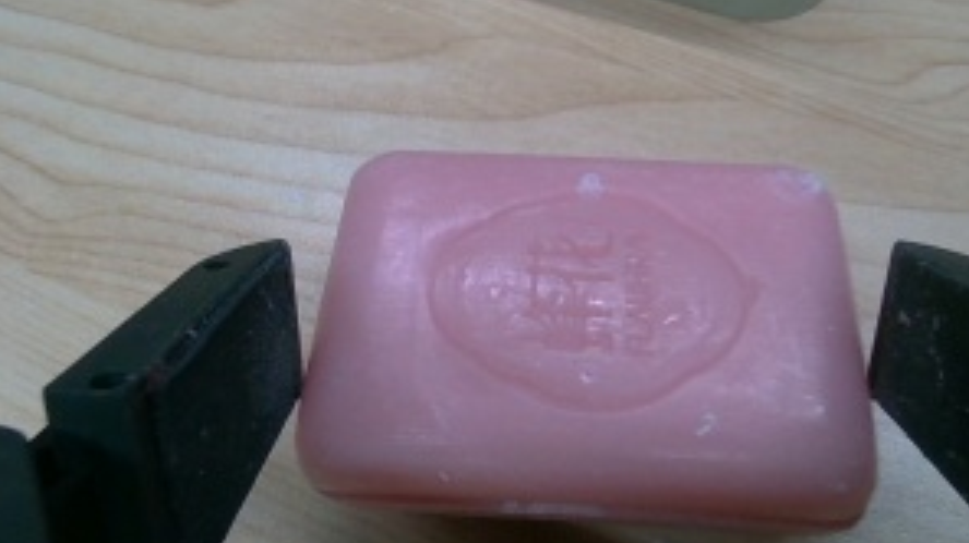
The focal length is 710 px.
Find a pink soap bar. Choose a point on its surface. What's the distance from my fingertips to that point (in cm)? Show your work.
Where the fingertips would meet: at (582, 293), depth ≈ 11.2 cm
Pink soap bar: at (587, 361), depth ≈ 8.7 cm
Forward = object depth − fingertip depth = 8.7 − 11.2 = -2.5 cm
Right of the fingertips ≈ -0.1 cm
Down from the fingertips ≈ 0.7 cm
Distance = √(forward² + right² + down²) = √((-2.5)² + (-0.1)² + 0.7²) = 2.6 cm
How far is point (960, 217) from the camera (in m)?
0.14
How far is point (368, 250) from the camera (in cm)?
9.0
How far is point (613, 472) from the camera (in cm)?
9.1
